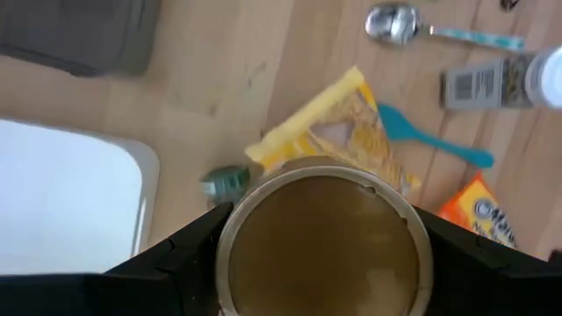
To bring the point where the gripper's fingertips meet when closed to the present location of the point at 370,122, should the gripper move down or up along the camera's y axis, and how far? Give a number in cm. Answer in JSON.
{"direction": "up", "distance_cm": 5.2}

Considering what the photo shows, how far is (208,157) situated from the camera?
27.1 centimetres

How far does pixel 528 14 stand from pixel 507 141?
0.456 ft

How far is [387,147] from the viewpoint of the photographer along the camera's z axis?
25.1 centimetres

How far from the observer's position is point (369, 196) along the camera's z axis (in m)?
0.077

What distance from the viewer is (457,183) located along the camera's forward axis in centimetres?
32.6

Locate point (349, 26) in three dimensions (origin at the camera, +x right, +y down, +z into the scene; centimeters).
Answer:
(6.4, -13.0, 27.5)

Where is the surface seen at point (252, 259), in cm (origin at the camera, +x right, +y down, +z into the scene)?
(-0.8, 2.7, 7.7)

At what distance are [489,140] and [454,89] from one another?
0.310 ft

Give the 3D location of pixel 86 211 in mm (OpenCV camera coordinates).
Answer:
(-179, 46, 256)

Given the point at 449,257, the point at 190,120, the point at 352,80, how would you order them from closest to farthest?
the point at 449,257 < the point at 352,80 < the point at 190,120

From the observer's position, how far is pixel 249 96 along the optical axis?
0.269 metres

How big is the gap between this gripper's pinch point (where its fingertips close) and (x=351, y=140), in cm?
14.6

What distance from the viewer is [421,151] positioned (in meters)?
0.311

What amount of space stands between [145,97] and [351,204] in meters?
0.236

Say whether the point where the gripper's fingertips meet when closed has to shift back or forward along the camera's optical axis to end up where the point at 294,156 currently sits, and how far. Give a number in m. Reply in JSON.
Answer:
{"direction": "forward", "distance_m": 0.133}

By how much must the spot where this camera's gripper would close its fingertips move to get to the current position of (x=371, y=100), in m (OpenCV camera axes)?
(0.064, -0.070, 0.130)

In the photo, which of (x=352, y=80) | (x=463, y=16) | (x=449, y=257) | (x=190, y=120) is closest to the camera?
(x=449, y=257)

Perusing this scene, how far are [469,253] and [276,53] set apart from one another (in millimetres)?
242

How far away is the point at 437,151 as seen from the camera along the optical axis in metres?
0.315

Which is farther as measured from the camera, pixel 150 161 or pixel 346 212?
pixel 150 161

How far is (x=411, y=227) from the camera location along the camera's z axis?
7.7cm

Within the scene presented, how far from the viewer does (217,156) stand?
273 millimetres

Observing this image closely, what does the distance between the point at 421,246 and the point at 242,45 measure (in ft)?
0.773

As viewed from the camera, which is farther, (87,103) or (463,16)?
(463,16)

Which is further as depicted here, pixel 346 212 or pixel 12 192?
pixel 12 192

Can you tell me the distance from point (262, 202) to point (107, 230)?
0.247m
